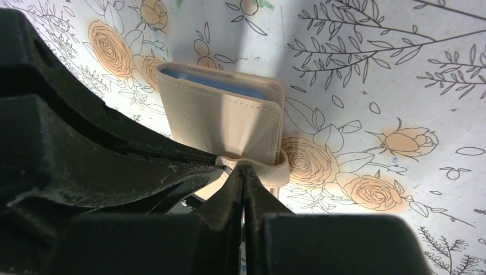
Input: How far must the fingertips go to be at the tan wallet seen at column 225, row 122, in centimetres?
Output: 3.3
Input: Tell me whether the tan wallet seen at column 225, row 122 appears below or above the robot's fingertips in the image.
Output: above
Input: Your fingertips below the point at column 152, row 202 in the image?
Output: no
